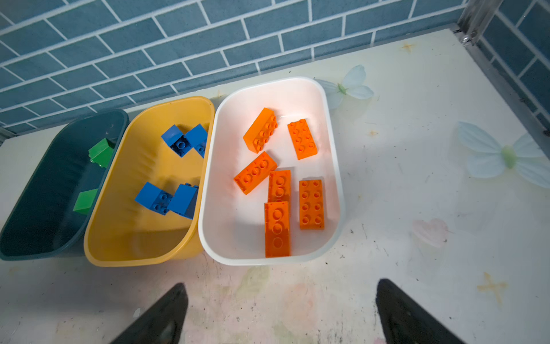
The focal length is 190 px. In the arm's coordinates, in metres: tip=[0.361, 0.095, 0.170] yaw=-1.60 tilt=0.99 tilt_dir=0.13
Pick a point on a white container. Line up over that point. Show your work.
White container: at (232, 230)
Where the gripper would land: (309, 291)
Gap right in the image ≈ -0.101 m
Gap up in the image ≈ 0.072 m
Image right, in the arm's axes = (cos(yaw), sin(yaw)) = (cos(-1.60), sin(-1.60)) = (-0.029, -1.000)
Image up, in the arm's axes = (-sin(yaw), cos(yaw)) = (1.000, -0.029)
Move = gap right × image right + gap up × image up = -0.101 × (-0.029, -1.000) + 0.072 × (1.000, -0.029) = (0.075, 0.099) m
Target = tip + move = (0.361, 0.095) + (0.075, 0.099) = (0.436, 0.194) m
Length of the move = √(0.075² + 0.099²) = 0.124 m
Already lined up (within 0.02 m)? 0.124 ≥ 0.02, so no
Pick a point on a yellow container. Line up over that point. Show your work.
Yellow container: at (130, 237)
Where the gripper would land: (309, 291)
Gap right in the image ≈ -0.271 m
Gap up in the image ≈ 0.073 m
Image right, in the arm's axes = (cos(yaw), sin(yaw)) = (cos(-1.60), sin(-1.60)) = (-0.029, -1.000)
Image up, in the arm's axes = (-sin(yaw), cos(yaw)) = (1.000, -0.029)
Move = gap right × image right + gap up × image up = -0.271 × (-0.029, -1.000) + 0.073 × (1.000, -0.029) = (0.081, 0.269) m
Target = tip + move = (0.361, 0.095) + (0.081, 0.269) = (0.442, 0.364) m
Length of the move = √(0.081² + 0.269²) = 0.281 m
Already lined up (within 0.02 m)? 0.281 ≥ 0.02, so no
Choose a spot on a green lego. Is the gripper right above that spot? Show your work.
Green lego: at (100, 153)
Where the gripper would land: (309, 291)
Gap right in the image ≈ -0.374 m
Gap up in the image ≈ 0.220 m
Image right, in the arm's axes = (cos(yaw), sin(yaw)) = (cos(-1.60), sin(-1.60)) = (-0.029, -1.000)
Image up, in the arm's axes = (-sin(yaw), cos(yaw)) = (1.000, -0.029)
Move = gap right × image right + gap up × image up = -0.374 × (-0.029, -1.000) + 0.220 × (1.000, -0.029) = (0.231, 0.368) m
Target = tip + move = (0.361, 0.095) + (0.231, 0.368) = (0.592, 0.463) m
Length of the move = √(0.231² + 0.368²) = 0.434 m
Lined up (within 0.02 m)? 0.434 ≥ 0.02, so no
